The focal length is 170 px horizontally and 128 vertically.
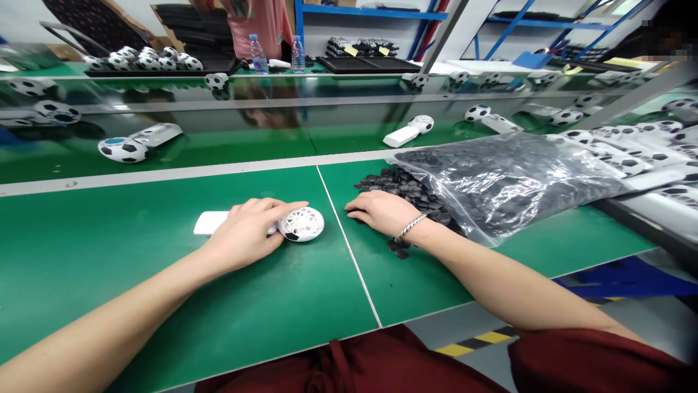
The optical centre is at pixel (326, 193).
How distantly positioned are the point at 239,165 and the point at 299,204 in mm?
204

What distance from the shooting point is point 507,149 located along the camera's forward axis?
0.324 metres

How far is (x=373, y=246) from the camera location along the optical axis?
0.259 meters

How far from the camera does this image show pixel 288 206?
0.225m

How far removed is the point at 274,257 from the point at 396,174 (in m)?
0.296

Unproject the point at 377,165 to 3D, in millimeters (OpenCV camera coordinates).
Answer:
(116, -85, 385)

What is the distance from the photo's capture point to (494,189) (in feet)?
0.898

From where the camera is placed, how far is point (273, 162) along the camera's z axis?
0.356 meters

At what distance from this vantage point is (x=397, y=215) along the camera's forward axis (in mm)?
213

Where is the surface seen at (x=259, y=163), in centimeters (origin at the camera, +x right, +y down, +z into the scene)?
(-13.6, -8.3, 35.1)

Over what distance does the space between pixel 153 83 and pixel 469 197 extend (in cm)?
123.0

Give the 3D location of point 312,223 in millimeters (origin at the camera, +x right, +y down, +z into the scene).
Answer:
(-18, 53, 228)

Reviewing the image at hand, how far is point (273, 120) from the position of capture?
1.258m

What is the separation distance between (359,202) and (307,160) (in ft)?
0.603

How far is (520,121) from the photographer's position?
66.2 cm

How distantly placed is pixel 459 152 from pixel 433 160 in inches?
2.25

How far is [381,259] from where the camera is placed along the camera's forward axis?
0.246m

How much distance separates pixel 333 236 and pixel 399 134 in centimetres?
38.4
